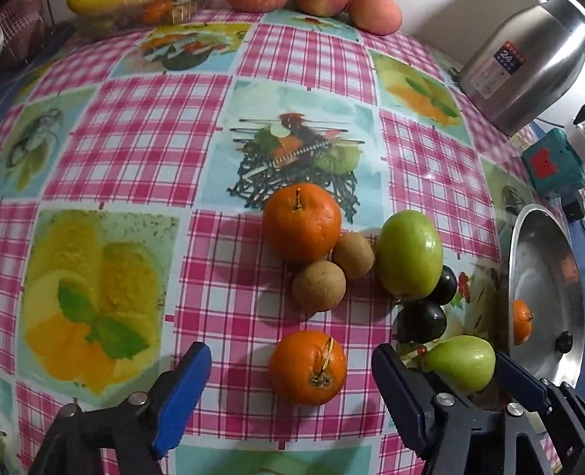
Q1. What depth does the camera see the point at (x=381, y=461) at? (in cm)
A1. 11.0

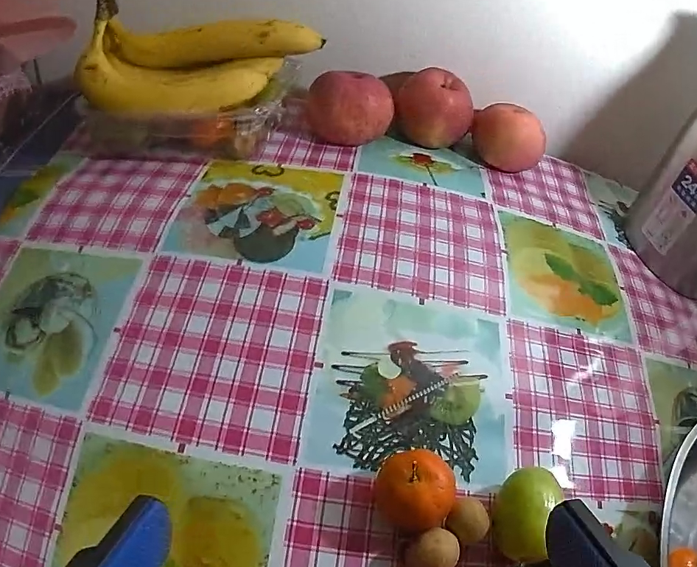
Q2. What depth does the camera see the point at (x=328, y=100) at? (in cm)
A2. 36.9

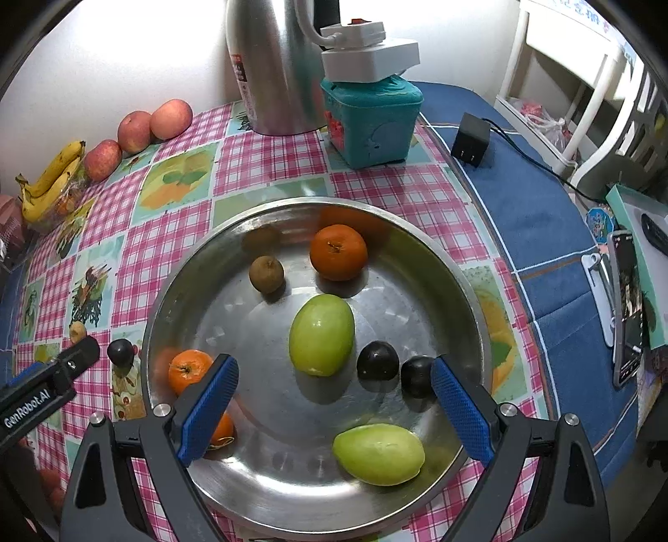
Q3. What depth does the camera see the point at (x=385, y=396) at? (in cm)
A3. 15.7

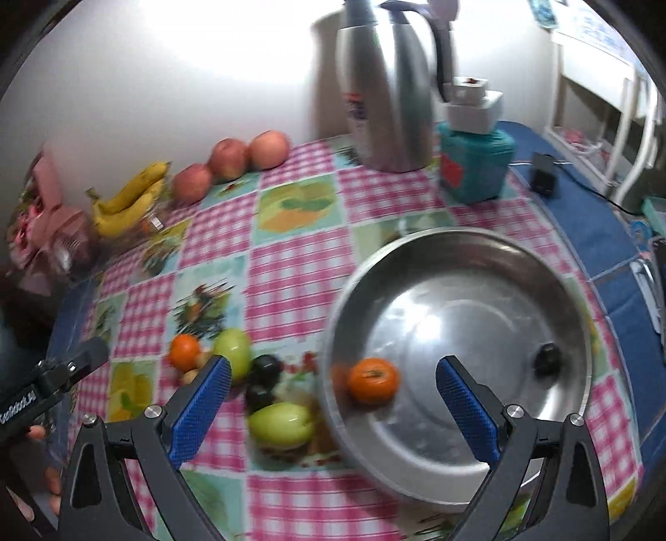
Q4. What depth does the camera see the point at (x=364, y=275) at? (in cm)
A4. 21.0

